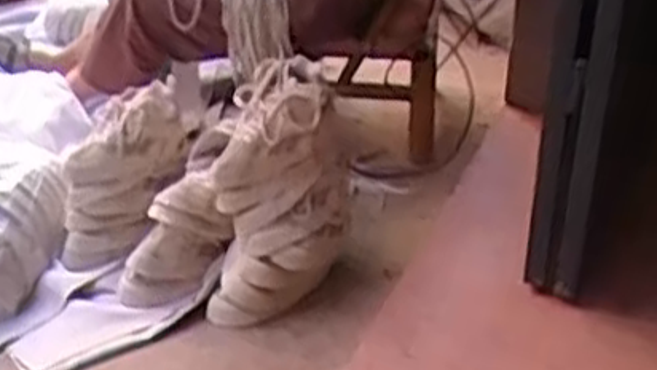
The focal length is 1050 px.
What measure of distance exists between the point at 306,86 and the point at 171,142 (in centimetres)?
28.2

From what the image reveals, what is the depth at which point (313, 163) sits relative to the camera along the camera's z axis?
166.7 cm

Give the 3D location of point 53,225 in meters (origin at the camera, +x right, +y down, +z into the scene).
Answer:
(-0.460, 0.068, 1.738)

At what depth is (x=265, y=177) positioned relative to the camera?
5.281 feet

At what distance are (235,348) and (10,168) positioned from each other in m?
0.528

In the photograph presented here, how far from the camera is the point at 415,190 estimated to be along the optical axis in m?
2.050

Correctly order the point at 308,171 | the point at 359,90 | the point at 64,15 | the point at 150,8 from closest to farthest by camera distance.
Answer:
1. the point at 308,171
2. the point at 150,8
3. the point at 359,90
4. the point at 64,15

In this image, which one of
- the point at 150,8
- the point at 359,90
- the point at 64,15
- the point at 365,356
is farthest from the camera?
the point at 64,15

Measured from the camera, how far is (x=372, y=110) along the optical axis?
84.89 inches

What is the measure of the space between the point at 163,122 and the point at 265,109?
0.835 feet

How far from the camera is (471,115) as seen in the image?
2.271m

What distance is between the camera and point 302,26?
1.974 metres

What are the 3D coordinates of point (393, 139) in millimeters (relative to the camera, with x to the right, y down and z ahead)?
(130, -92, 2137)

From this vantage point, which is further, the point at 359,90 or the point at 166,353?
the point at 359,90

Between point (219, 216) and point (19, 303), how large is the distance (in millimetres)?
341

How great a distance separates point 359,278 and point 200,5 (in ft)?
1.935

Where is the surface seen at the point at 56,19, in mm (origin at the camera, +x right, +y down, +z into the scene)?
(-686, -417, 2629)

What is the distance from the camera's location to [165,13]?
6.281ft

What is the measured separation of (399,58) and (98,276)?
74.7 cm

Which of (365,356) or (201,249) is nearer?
(365,356)

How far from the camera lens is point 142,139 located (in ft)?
5.656

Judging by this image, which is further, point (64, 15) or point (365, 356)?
point (64, 15)

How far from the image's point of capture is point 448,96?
2.317m
